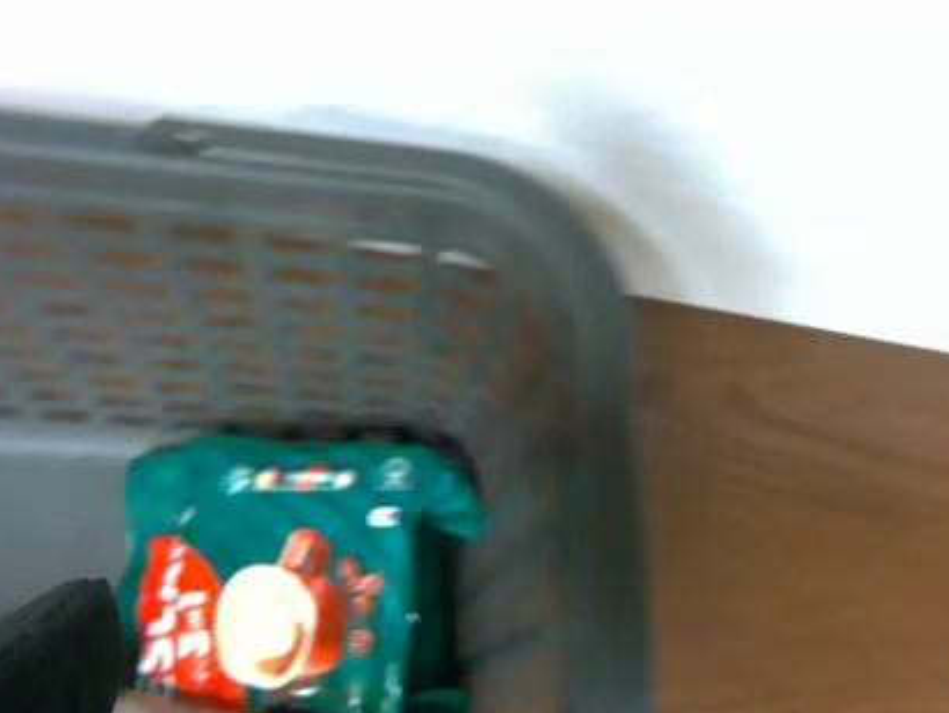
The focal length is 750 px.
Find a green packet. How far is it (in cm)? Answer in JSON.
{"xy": [269, 593], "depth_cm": 35.3}
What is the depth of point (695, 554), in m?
0.533
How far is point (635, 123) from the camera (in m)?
0.452
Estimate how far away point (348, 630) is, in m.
0.342
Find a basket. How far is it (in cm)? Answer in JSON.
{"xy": [114, 288], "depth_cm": 33.0}
